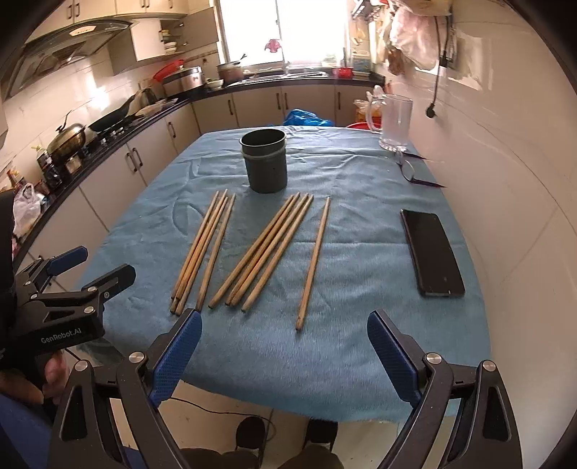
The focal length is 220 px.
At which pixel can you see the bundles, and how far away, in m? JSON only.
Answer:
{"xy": [267, 249], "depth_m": 0.306}

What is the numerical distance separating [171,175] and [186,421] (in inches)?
38.63

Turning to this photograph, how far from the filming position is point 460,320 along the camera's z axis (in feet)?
0.665

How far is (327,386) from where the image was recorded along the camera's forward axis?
0.184 meters

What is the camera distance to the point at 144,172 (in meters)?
1.067

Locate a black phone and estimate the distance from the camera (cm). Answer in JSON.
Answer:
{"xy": [431, 246], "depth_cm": 27.3}

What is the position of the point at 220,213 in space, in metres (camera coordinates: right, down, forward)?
(-0.111, -0.063, 0.369)

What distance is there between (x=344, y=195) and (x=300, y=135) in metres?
0.313

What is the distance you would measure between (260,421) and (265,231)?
0.791 metres

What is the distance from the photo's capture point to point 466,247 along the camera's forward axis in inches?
10.73

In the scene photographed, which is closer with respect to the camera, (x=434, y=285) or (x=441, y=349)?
(x=441, y=349)

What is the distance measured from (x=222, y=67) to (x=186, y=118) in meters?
0.590

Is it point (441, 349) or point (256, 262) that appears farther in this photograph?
point (256, 262)

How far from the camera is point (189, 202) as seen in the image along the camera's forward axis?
0.406 meters

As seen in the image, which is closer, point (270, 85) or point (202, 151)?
point (202, 151)

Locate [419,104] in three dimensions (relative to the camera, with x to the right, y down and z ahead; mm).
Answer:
(545, -585, 627)

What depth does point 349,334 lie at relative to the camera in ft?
0.721

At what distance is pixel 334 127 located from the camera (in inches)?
23.81

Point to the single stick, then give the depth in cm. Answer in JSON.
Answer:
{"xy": [313, 261], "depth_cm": 28.2}

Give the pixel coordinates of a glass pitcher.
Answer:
[395, 121]

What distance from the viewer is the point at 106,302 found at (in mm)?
262
